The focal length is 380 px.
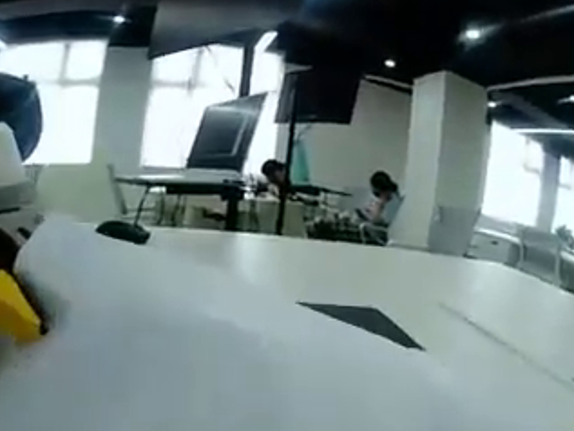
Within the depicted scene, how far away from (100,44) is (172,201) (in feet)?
11.024

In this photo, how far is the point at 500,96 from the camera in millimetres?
4456

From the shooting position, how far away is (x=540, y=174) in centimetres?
506.9

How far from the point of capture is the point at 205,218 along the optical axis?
2.219 metres

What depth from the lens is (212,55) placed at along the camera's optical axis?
14.539 feet

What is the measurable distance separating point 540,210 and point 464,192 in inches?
78.01

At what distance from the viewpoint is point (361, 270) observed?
0.638m

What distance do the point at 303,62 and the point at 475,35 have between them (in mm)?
2261

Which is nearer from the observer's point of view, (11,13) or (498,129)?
(11,13)

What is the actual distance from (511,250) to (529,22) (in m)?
2.197

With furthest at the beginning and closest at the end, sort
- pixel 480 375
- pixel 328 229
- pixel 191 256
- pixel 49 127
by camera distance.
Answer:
pixel 49 127 → pixel 328 229 → pixel 191 256 → pixel 480 375

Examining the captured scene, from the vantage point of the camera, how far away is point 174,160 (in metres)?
4.527

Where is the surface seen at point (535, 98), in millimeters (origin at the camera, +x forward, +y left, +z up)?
(4172, -3270, 1715)

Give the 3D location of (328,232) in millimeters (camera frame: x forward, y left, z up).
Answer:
(2943, -320, -128)

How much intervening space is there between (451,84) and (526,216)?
2346 millimetres

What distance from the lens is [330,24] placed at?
12.778ft

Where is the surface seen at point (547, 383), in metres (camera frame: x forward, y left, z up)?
(0.272, -0.249, -0.140)

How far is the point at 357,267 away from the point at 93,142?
445.1cm

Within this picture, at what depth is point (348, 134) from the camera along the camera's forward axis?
4.938 metres

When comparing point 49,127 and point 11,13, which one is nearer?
point 11,13

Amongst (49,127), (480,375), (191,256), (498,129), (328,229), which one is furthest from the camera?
(498,129)

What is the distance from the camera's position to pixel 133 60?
4.309 meters

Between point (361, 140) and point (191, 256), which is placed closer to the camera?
point (191, 256)
